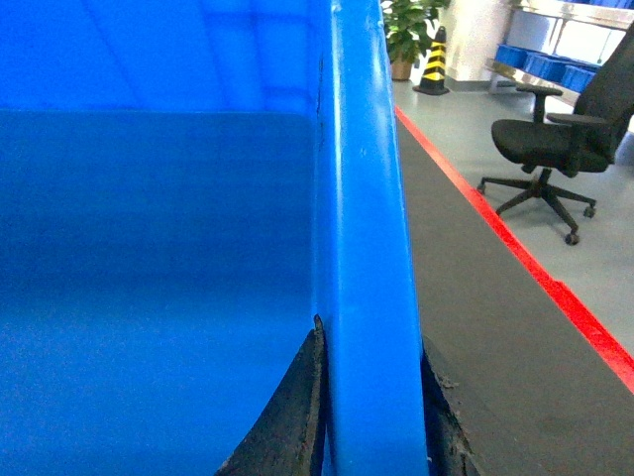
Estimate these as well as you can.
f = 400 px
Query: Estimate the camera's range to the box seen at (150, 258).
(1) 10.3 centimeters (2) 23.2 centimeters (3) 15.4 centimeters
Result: 2
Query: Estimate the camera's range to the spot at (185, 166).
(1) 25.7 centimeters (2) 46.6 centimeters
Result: 1
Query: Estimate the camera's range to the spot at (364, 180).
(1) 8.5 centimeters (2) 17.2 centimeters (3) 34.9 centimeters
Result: 1
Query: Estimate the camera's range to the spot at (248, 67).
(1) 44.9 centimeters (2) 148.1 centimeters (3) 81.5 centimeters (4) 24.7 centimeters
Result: 4
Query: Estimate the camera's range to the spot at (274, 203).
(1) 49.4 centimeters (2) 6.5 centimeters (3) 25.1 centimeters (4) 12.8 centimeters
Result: 3
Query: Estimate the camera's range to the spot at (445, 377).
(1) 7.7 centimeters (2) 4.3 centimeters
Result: 1
